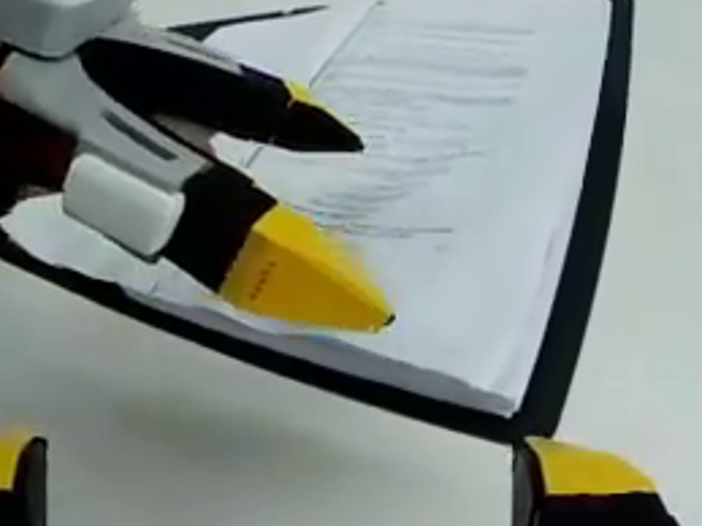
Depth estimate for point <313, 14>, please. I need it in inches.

About 17.9 inches

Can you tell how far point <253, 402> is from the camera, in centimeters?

About 23.4 centimeters

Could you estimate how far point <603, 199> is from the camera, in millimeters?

About 242 millimeters

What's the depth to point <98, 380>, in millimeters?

About 265 millimeters

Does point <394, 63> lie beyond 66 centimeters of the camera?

No

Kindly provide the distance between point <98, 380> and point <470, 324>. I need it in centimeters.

About 18.2 centimeters

